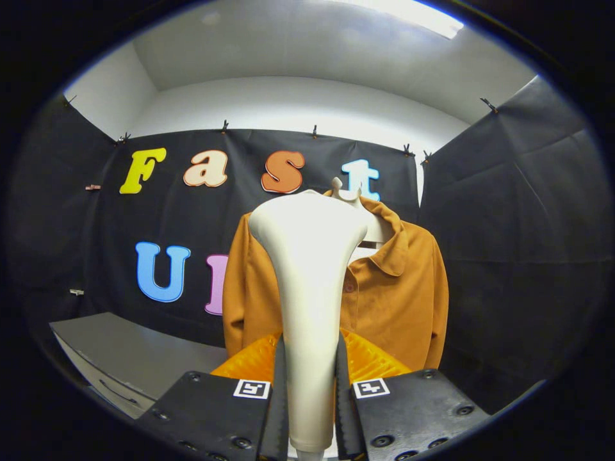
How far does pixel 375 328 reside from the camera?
12.11 inches

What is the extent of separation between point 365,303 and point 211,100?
1.532 meters

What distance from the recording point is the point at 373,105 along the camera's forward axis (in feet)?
3.876

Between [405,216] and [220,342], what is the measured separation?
45.41 inches

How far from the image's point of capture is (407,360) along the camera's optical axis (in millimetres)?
284

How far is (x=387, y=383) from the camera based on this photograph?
57 millimetres

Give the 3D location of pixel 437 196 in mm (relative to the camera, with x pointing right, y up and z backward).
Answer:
(640, 202, -888)

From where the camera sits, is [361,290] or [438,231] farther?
[438,231]

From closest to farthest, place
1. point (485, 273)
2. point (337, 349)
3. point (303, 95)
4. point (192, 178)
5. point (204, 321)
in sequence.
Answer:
point (337, 349) < point (485, 273) < point (204, 321) < point (192, 178) < point (303, 95)

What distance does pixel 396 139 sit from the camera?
3.657 feet

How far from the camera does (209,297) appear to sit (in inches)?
32.52

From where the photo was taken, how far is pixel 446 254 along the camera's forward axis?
0.726 m

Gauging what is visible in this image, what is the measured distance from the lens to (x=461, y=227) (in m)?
0.676

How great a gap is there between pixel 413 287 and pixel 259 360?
32.6cm

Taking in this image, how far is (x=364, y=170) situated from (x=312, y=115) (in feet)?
1.673

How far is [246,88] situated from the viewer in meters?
1.087

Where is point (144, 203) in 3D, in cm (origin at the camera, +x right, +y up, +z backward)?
(-83.8, 16.7, -83.2)

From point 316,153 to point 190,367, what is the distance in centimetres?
107.8

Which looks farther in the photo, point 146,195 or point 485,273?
point 146,195

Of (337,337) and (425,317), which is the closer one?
(337,337)

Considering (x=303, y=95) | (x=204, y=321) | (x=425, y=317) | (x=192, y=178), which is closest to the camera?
(x=425, y=317)

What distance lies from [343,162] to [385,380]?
1.063 m

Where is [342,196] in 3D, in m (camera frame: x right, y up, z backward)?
(0.065, 0.072, -0.384)
